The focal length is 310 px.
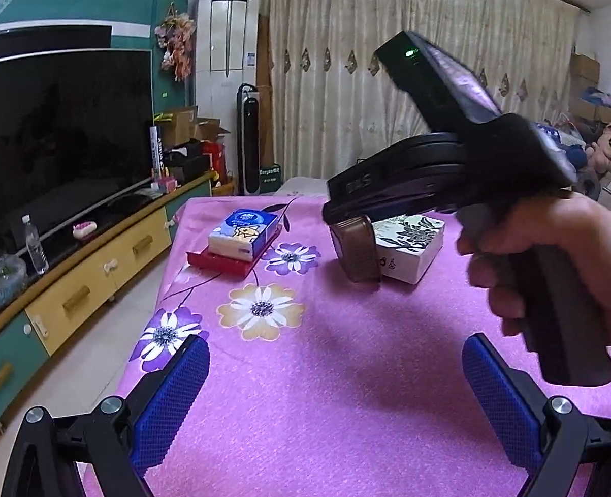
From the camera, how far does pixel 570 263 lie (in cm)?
10.2

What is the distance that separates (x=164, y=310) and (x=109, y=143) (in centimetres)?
164.3

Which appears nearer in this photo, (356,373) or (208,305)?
(356,373)

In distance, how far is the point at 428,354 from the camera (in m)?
0.209

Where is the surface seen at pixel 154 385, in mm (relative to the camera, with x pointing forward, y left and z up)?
(79, 46, -40)

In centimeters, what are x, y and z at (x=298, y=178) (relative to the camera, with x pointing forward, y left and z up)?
(273.7, 6.3, 62.4)

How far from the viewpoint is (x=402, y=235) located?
0.306m

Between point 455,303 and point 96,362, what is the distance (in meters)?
1.319

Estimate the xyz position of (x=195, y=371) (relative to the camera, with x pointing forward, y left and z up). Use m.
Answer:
(0.100, 0.040, -0.043)

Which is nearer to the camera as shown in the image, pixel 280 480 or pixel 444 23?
pixel 280 480

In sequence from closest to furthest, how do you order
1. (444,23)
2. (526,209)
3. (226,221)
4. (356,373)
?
1. (526,209)
2. (356,373)
3. (226,221)
4. (444,23)

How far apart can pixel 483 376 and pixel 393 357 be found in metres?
0.131

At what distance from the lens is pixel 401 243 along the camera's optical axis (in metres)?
0.286

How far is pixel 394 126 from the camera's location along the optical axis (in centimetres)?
263.7

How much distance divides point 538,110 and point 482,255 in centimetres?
307.6

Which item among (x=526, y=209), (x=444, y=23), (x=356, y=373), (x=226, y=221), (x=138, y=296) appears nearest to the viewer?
(x=526, y=209)

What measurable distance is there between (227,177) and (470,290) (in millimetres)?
2326

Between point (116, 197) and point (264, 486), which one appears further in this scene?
point (116, 197)

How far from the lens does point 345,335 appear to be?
230 mm

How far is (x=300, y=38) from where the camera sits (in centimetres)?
234.5

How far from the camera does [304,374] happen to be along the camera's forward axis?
0.650 feet

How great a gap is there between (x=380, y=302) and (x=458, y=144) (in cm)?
17.5

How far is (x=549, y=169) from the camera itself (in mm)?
89
